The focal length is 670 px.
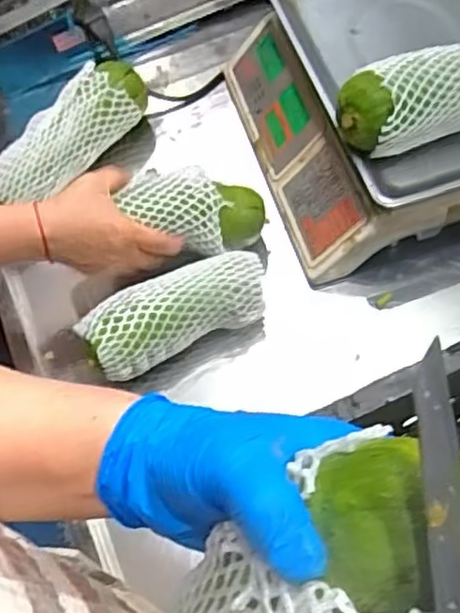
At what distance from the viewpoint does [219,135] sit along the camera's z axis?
111.2 centimetres

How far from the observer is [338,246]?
2.258 ft

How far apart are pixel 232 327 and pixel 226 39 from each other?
46.1 cm

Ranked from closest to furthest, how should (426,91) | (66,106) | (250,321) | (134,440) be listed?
(134,440), (426,91), (250,321), (66,106)

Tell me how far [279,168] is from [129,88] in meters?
0.20

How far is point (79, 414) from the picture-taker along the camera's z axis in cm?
31.2

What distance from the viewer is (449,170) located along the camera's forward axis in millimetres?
651

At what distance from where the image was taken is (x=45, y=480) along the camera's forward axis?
0.31 metres

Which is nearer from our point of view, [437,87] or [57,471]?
[57,471]

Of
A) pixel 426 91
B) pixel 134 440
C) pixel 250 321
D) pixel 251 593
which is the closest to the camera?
pixel 251 593

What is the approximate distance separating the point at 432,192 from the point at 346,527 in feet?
1.57

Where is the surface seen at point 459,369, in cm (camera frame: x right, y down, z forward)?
(13.0, 3.6, 37.2)

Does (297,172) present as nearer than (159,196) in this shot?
No

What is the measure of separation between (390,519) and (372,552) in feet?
0.04

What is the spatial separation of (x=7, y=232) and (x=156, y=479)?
39.1 cm

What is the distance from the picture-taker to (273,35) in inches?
31.62

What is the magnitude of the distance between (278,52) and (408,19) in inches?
6.12

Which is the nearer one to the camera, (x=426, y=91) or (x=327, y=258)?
(x=426, y=91)

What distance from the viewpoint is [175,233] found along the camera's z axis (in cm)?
68.5

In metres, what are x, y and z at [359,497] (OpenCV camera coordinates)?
(0.044, 0.065, 0.224)

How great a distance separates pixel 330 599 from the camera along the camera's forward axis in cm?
22.3

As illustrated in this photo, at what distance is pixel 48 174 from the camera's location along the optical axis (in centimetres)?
76.4

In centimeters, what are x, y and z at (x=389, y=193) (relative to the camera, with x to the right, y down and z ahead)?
(15.2, -10.7, 63.4)
